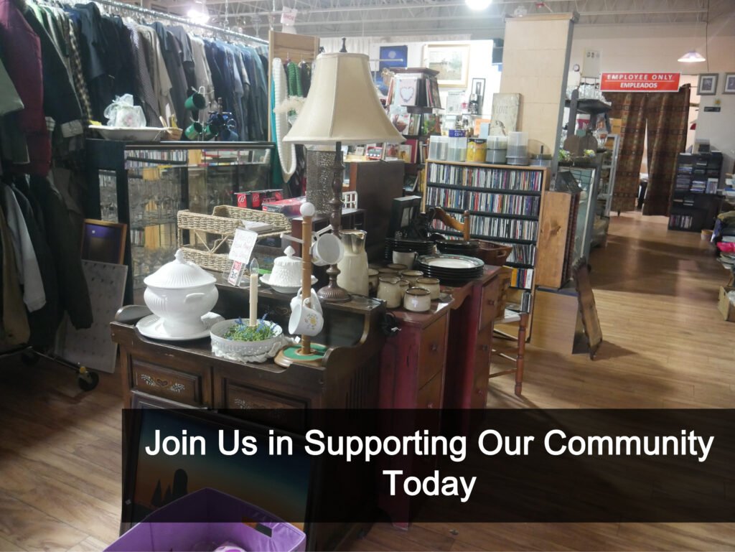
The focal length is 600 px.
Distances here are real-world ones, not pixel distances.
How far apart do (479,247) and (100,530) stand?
2159 millimetres

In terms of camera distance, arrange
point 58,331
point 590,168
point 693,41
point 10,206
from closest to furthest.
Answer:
point 10,206 < point 58,331 < point 590,168 < point 693,41

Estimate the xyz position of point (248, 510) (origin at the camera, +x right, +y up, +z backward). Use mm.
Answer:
(-339, -667, -1715)

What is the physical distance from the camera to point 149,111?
4.36 m

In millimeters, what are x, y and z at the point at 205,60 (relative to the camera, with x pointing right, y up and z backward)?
(-1323, 1761, -4918)

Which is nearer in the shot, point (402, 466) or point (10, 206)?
point (402, 466)

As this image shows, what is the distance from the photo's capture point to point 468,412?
115 inches

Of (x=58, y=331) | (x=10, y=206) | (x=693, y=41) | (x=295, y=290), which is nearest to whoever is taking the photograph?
(x=295, y=290)

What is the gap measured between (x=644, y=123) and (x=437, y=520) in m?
12.8

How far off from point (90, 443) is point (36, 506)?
1.59 ft

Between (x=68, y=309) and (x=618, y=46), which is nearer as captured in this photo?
(x=68, y=309)

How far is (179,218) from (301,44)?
292cm

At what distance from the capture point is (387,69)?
6.52m

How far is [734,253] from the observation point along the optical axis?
6199 millimetres

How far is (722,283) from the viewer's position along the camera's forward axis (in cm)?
684

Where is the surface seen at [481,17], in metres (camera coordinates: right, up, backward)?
(2.61, 5.93, -13.80)

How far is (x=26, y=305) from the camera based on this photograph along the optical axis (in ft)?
10.6

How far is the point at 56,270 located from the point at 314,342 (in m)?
2.06

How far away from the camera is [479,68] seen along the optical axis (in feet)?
29.0

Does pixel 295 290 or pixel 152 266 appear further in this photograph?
pixel 152 266

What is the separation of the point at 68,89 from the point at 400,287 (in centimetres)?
252

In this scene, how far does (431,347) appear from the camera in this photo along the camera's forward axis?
2283 mm

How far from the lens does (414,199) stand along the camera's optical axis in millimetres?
3010
